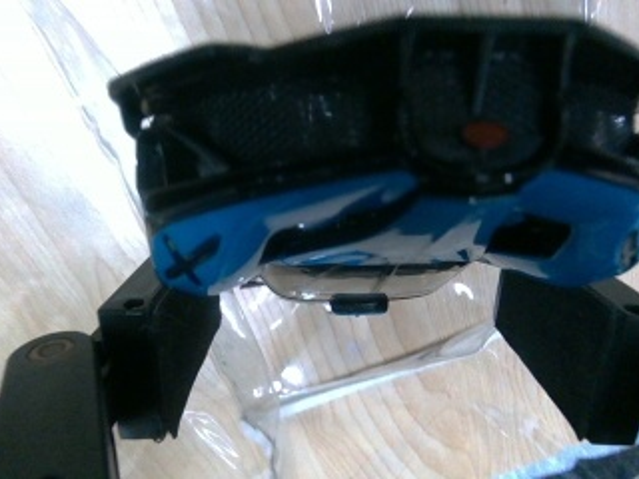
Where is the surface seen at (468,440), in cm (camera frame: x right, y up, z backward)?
(9.2, -12.5, -27.0)

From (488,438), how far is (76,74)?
291 millimetres

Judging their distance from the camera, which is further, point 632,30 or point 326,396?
point 326,396

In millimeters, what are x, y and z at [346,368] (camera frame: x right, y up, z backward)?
(14, -68, -230)

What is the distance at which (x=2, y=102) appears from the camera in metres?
0.153

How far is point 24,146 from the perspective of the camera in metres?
0.160

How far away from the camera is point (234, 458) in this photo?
0.244 meters

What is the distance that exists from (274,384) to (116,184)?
126 millimetres

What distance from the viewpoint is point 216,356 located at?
21.3 centimetres

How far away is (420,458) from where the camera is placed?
10.61 inches

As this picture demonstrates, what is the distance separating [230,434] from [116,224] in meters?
0.131

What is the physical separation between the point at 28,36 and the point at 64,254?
0.083 meters

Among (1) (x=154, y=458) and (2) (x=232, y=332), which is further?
(1) (x=154, y=458)

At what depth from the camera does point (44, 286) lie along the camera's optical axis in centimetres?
18.4

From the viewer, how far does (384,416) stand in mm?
249

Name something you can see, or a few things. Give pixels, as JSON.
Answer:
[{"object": "blue-black gadget", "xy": [402, 190]}]

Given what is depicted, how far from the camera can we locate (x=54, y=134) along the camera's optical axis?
0.160 metres

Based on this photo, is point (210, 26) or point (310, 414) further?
point (310, 414)
